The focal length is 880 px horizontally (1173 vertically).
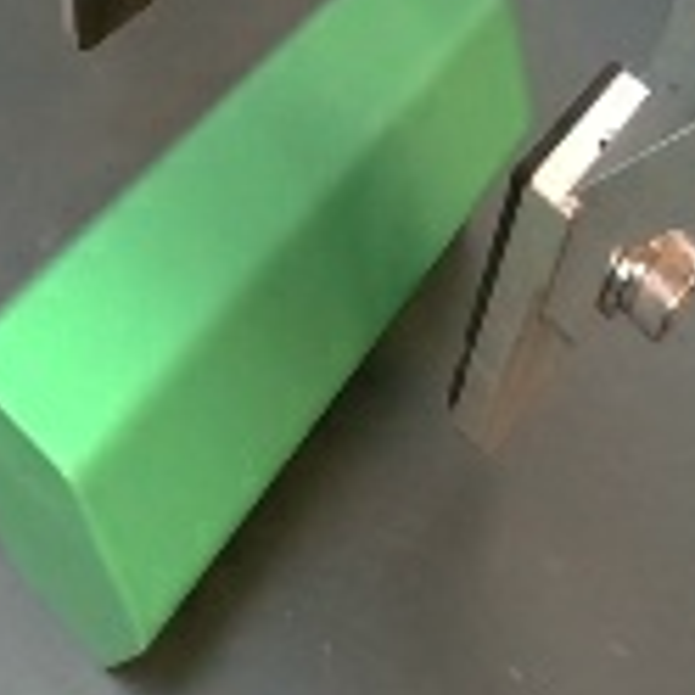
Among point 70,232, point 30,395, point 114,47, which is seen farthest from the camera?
point 114,47

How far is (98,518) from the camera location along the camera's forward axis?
0.324ft

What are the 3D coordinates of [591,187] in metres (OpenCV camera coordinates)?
(0.027, -0.014, 0.105)

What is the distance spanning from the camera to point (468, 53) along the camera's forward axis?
0.483 feet

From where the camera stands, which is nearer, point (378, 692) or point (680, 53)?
point (680, 53)

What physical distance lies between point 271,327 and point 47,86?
97 millimetres

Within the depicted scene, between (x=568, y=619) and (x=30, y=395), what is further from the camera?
(x=568, y=619)

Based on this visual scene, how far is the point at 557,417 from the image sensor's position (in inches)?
6.14

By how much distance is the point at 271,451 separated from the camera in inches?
4.74

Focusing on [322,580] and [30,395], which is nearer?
[30,395]

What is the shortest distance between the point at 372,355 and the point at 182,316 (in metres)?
0.06

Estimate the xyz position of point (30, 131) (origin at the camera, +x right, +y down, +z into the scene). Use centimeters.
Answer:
(-6.7, -3.4, 17.8)

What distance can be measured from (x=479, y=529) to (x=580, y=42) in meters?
0.11

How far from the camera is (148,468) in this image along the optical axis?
0.340ft

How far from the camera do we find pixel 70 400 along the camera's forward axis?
0.10 m

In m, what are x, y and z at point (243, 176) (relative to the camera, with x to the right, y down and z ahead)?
(-0.015, -0.018, 0.124)

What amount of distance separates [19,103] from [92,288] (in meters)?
0.09

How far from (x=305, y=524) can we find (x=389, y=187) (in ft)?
0.14

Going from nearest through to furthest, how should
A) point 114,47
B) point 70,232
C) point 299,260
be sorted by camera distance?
point 299,260
point 70,232
point 114,47

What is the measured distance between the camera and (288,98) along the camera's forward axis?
0.438 feet

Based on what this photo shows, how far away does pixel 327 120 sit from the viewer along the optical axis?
13.2cm

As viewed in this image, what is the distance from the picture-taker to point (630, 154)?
10.3 cm

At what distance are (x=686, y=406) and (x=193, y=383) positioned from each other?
93mm
